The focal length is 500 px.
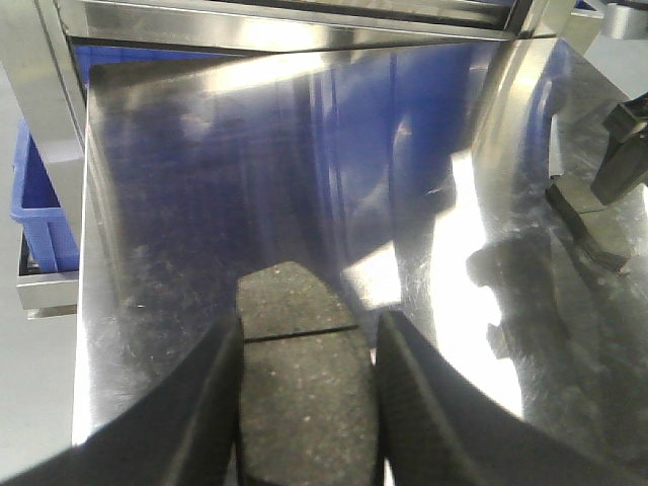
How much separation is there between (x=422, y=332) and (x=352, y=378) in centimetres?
25.9

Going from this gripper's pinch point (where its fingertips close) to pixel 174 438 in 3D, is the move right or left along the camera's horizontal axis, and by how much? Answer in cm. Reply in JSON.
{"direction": "left", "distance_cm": 1.9}

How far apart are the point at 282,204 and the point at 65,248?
1.692 ft

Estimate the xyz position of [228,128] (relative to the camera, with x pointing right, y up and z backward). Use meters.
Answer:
(-0.084, 0.093, -0.491)

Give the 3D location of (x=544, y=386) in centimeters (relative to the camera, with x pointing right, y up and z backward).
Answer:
(15.4, -11.0, -33.9)

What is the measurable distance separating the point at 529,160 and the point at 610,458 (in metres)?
0.287

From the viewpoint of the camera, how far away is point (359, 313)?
14.25 inches

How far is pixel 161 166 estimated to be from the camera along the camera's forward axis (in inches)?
17.51

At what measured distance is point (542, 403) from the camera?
1.083ft

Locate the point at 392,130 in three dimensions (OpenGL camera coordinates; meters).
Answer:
(0.081, 0.096, -0.519)

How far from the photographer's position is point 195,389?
83 millimetres

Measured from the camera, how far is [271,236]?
0.403 m

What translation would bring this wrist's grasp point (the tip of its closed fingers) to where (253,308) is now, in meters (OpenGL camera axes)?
(-0.015, 0.009, -0.001)

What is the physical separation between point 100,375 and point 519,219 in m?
0.356

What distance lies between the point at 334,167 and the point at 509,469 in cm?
41.6

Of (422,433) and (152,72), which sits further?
(152,72)

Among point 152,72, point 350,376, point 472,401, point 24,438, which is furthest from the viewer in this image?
point 24,438

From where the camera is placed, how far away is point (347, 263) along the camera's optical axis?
1.287ft

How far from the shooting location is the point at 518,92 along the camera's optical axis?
592 millimetres

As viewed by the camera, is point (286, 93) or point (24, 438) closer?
point (286, 93)

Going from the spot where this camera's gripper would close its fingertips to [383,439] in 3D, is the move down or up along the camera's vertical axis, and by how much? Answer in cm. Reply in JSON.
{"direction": "down", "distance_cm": 1.8}

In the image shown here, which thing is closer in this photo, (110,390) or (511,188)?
(110,390)

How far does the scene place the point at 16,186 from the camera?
0.781 m

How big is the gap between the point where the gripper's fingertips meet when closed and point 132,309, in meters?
0.260

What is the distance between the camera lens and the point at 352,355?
0.365 feet

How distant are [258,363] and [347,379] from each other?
0.020 metres

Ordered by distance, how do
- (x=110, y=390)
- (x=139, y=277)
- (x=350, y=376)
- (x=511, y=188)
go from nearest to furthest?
(x=350, y=376)
(x=110, y=390)
(x=139, y=277)
(x=511, y=188)
